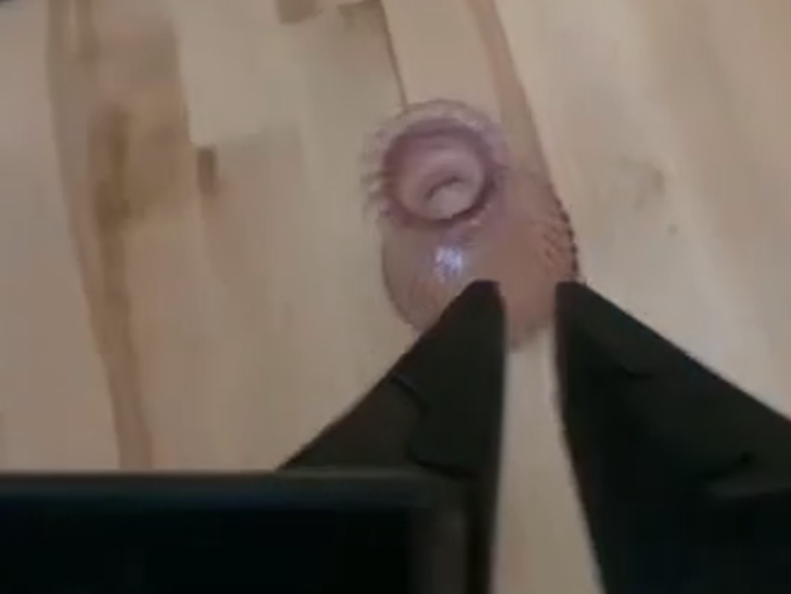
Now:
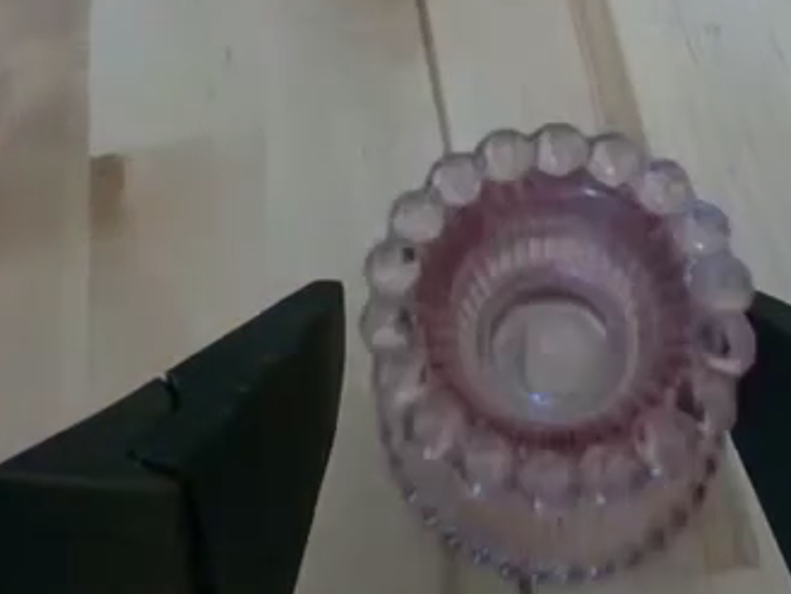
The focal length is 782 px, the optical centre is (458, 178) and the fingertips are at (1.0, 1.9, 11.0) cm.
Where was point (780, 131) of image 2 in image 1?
[606, 91]
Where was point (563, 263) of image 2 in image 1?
[453, 163]
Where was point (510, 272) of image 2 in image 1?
[431, 172]
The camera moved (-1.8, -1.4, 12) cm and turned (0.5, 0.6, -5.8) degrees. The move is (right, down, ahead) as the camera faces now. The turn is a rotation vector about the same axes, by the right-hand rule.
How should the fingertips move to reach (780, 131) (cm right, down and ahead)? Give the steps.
Match in image 1: (606, 91)
Lens distortion: small
Without the rotation = (606, 91) rotated by (-0.5, -0.6, 5.8) degrees = (605, 113)
Parallax in x = 605 - 780 = -175 px
Pixels from centre = 605 - 458 = 147 px
Depth = (focal length · move right - pixels from centre · move ahead) / parallax = (782 · (-1.8) - 147 · 12) / (-175) = (-1407.6 - 1764) / (-175) = -3171.6 / (-175) = 18.1 cm
Right of the camera = (x - centre x) · depth / focal length = (780 - 458) · 18.1 / 782 = 7.5 cm
Down from the camera = (y - centre y) · depth / focal length = (131 - 178) · 18.1 / 782 = -1.1 cm
From the fingertips = (right, down, depth) - fingertips = (7.5, -1.1, 18.1) - (1.0, 1.9, 11.0) = (6.5, -3.0, 7.1) cm
Would closing now pinch that exact spot? no
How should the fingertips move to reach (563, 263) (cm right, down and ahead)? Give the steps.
Match in image 1: (453, 163)
Lens distortion: small
Without the rotation = (453, 163) rotated by (-0.5, -0.6, 5.8) degrees = (446, 169)
Parallax in x = 446 - 563 = -117 px
Pixels from centre = 446 - 458 = -12 px
Depth = (focal length · move right - pixels from centre · move ahead) / parallax = (782 · (-1.8) - (-12) · 12) / (-117) = (-1407.6 - (-144)) / (-117) = -1263.6 / (-117) = 10.8 cm
Right of the camera = (x - centre x) · depth / focal length = (563 - 458) · 10.8 / 782 = 1.5 cm
Down from the camera = (y - centre y) · depth / focal length = (263 - 178) · 10.8 / 782 = 1.2 cm
From the fingertips = (right, down, depth) - fingertips = (1.5, 1.2, 10.8) - (1.0, 1.9, 11.0) = (0.5, -0.7, -0.2) cm
Would closing now pinch that exact spot? yes
